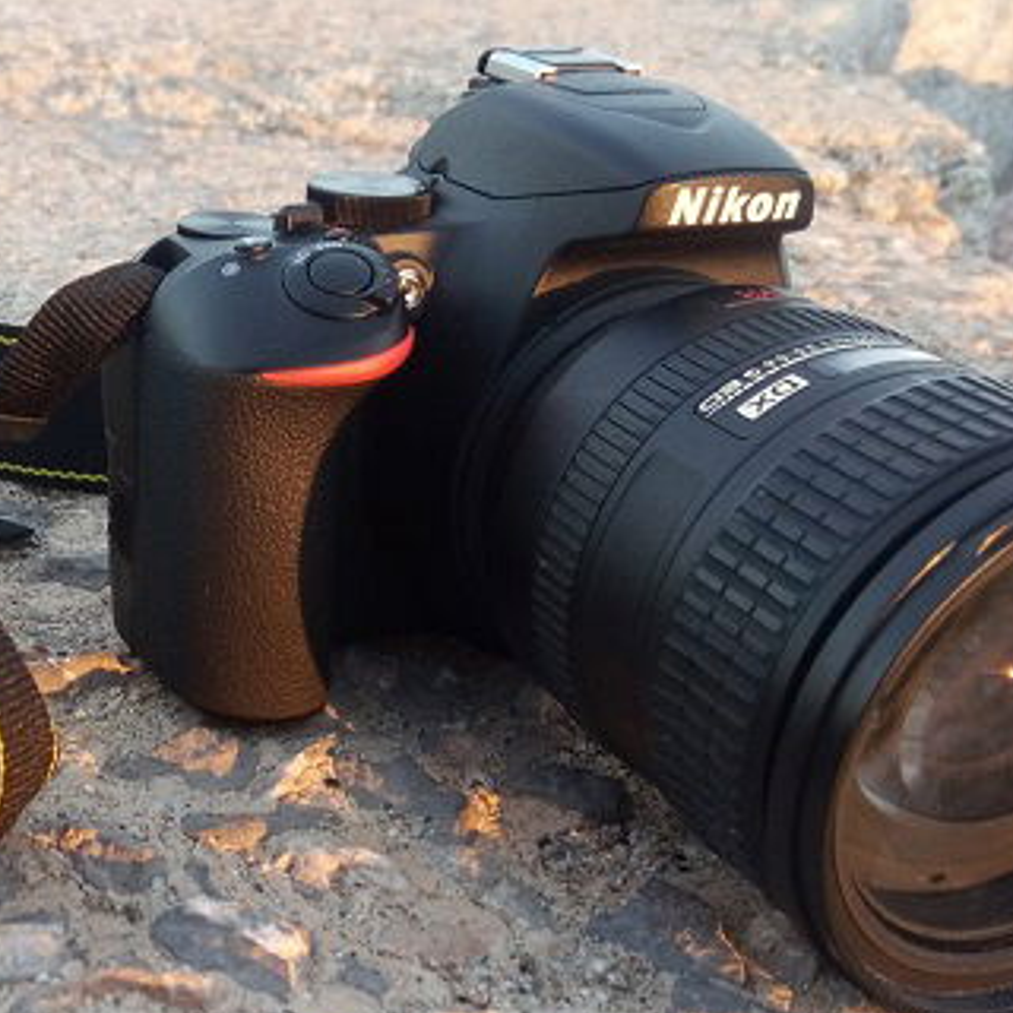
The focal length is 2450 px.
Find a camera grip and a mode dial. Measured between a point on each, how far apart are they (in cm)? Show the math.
Camera grip: at (235, 520), depth ≈ 37.2 cm
Mode dial: at (371, 201), depth ≈ 38.6 cm
Difference in the image plane ≈ 5.5 cm
Depth difference = 38.6 - 37.2 = 1.4 cm
Total distance = √(difference in the image plane² + depth difference²) = √(5.5² + 1.4²) = 5.7 cm
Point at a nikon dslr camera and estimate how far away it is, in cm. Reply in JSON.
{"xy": [713, 536], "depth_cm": 33.0}
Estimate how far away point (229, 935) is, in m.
0.344
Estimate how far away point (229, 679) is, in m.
0.385
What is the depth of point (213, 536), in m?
0.374
